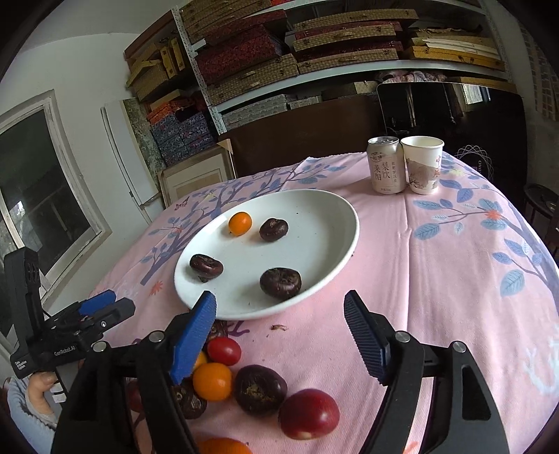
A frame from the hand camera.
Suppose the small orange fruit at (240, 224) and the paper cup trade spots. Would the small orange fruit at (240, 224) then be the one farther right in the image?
yes
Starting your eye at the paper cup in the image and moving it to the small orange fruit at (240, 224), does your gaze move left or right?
left
